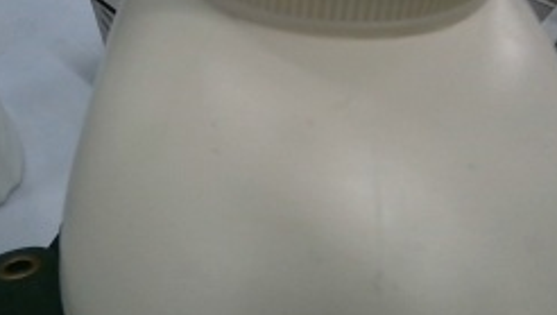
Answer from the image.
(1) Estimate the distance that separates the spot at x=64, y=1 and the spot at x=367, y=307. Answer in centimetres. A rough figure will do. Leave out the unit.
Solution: 45
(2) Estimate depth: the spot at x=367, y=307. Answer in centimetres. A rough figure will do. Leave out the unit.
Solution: 6
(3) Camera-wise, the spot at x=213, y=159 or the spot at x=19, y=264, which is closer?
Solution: spot at x=213, y=159
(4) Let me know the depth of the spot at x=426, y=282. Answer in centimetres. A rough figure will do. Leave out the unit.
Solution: 6
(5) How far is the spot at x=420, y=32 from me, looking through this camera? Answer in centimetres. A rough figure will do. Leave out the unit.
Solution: 7
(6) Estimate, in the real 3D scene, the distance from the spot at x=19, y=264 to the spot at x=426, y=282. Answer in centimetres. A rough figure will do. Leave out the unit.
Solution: 7
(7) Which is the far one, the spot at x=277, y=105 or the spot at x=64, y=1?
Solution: spot at x=64, y=1
